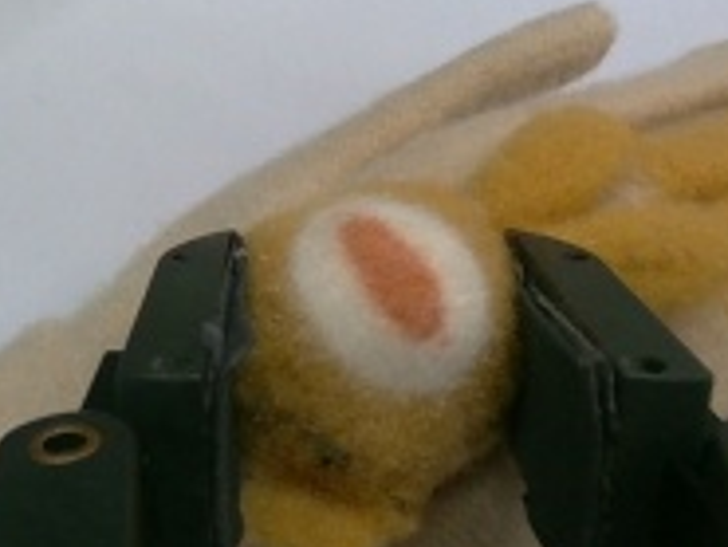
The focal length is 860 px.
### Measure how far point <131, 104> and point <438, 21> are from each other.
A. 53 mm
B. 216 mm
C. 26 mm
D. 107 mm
D. 107 mm

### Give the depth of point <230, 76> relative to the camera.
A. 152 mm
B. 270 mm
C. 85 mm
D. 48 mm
B. 270 mm

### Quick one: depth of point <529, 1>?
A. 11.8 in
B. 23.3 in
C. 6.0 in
A. 11.8 in

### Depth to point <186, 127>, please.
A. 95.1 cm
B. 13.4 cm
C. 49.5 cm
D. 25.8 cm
D. 25.8 cm

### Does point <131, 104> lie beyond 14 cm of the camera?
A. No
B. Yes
B. Yes

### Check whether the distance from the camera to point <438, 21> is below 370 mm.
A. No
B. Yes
B. Yes

